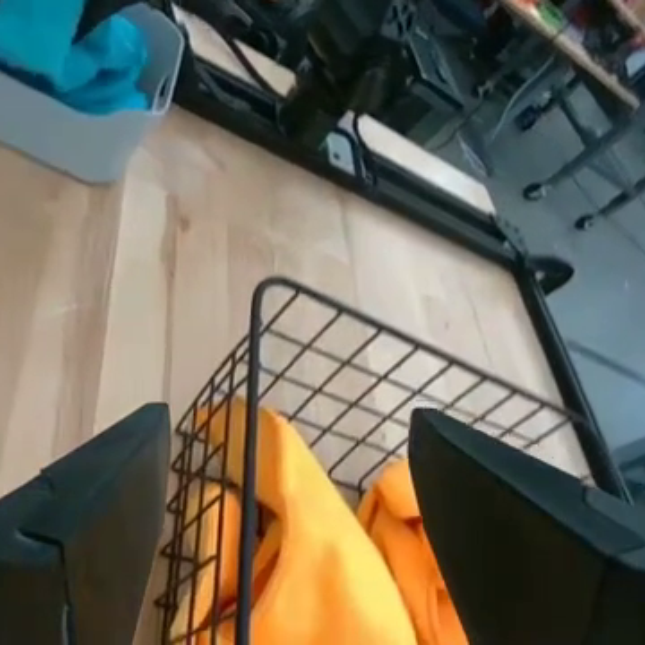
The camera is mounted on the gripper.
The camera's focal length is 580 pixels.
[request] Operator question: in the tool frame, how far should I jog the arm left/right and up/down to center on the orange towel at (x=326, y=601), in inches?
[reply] 1.0 in to the right / 5.7 in down
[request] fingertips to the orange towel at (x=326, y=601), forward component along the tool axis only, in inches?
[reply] 3.9 in
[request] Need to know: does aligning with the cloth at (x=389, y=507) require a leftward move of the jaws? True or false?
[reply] false
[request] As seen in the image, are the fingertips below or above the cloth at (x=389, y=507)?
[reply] above
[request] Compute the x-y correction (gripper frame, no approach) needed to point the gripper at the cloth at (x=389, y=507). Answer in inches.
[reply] 3.0 in to the right / 6.3 in down
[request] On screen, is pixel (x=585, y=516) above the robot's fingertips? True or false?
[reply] false
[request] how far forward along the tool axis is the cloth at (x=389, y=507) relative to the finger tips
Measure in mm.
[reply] 181 mm
